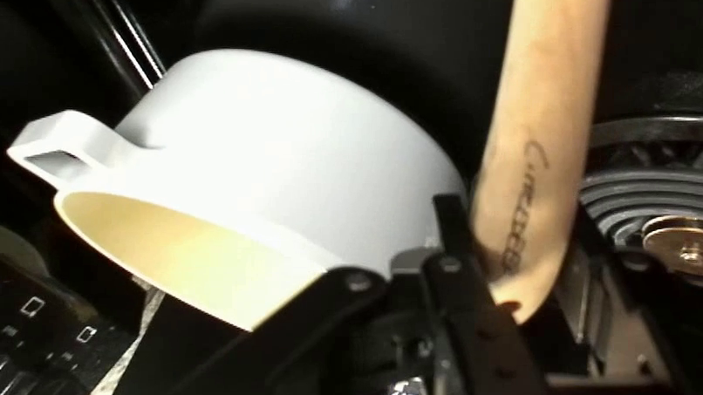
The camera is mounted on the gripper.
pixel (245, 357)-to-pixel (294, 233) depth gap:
191 millimetres
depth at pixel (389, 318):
119 millimetres
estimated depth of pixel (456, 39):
309 millimetres
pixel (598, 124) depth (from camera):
319 millimetres
